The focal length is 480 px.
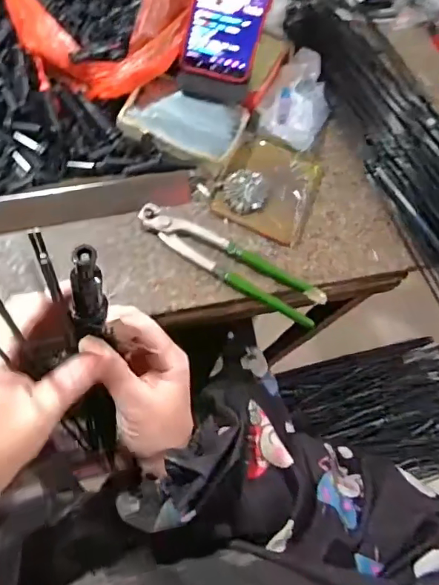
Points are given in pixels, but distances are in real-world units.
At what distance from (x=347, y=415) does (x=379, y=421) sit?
86mm

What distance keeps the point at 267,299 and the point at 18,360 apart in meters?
0.266

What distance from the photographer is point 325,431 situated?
1.239 m

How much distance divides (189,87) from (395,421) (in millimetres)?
1021

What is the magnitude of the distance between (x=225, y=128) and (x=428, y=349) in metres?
0.944

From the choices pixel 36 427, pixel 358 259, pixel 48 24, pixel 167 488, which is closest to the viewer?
pixel 36 427

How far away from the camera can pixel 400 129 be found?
0.566 m

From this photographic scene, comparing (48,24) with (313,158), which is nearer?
(48,24)

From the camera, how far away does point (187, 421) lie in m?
0.351

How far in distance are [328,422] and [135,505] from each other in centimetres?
95.6

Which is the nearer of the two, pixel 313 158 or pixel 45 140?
pixel 45 140

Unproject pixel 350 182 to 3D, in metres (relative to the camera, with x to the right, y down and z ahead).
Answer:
(0.150, -0.133, 0.573)

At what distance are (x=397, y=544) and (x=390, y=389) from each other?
0.970 metres

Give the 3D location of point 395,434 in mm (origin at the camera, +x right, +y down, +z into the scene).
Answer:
(405, 320, 1273)

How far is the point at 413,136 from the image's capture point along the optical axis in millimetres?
560

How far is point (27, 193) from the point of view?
0.465 metres

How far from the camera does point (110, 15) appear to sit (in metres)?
0.468

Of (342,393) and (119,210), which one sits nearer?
(119,210)

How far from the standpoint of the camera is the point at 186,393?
0.347 meters

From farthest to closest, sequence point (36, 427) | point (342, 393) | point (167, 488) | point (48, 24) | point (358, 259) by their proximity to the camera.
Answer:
1. point (342, 393)
2. point (358, 259)
3. point (48, 24)
4. point (167, 488)
5. point (36, 427)

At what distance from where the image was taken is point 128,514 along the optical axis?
0.346 metres

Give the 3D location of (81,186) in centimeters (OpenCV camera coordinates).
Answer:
(-14.4, -11.2, 47.7)

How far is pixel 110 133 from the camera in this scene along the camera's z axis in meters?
0.484
